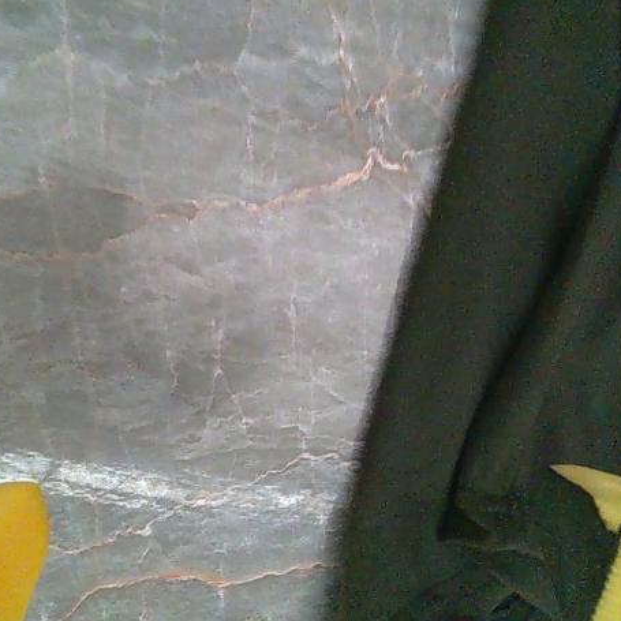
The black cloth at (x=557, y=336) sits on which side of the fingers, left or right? right
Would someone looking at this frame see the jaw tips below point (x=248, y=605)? no
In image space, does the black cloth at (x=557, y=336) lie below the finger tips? no
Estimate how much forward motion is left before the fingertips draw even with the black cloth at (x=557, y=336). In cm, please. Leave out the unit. 8.9
